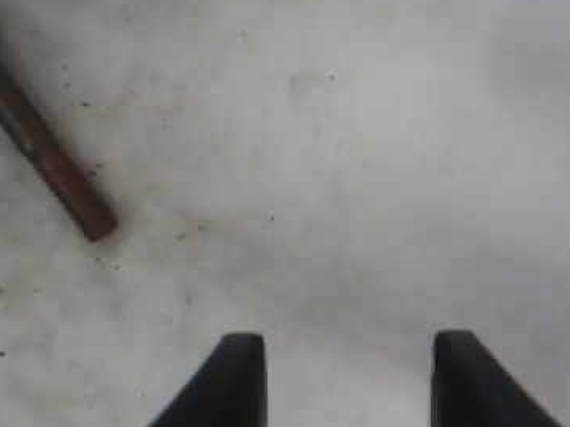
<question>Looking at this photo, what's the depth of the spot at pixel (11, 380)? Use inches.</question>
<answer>9.4</answer>
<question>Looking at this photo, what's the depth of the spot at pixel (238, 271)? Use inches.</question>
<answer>9.1</answer>
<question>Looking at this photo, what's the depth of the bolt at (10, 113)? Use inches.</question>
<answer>8.3</answer>
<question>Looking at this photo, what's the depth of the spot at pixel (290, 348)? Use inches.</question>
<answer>9.3</answer>
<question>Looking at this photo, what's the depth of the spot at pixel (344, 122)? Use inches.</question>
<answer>8.7</answer>
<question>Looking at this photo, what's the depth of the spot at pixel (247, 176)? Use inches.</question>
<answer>8.9</answer>
